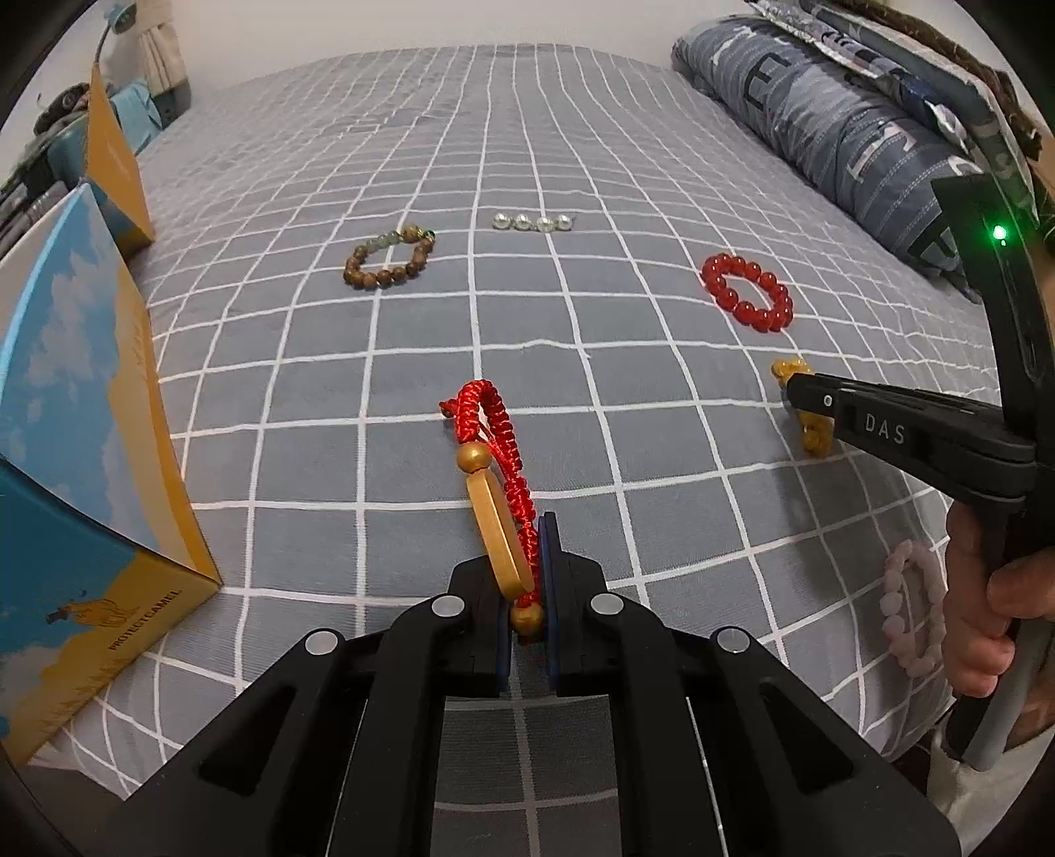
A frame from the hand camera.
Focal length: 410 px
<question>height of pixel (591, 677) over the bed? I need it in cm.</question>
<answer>6.3 cm</answer>
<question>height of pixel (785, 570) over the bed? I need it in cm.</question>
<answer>0.0 cm</answer>
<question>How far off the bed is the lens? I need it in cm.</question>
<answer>13.8 cm</answer>
